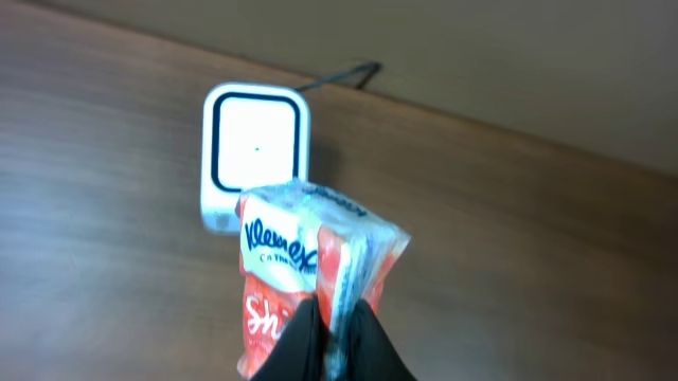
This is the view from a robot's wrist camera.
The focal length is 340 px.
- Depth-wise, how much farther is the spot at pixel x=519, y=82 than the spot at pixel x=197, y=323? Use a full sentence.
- Relative to the camera, the spot at pixel x=519, y=82 is deeper than the spot at pixel x=197, y=323 by 2.1 inches.
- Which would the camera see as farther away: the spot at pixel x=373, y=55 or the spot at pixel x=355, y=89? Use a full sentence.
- Between the spot at pixel x=355, y=89 and the spot at pixel x=373, y=55, the one that lies farther from the camera is the spot at pixel x=355, y=89.
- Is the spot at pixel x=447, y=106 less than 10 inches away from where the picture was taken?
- No
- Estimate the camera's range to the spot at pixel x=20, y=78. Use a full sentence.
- Relative to the camera, the spot at pixel x=20, y=78 sits at a depth of 12.9 inches.
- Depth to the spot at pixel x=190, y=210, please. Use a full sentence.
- From the lens, the spot at pixel x=190, y=210 is about 12.9 inches away.
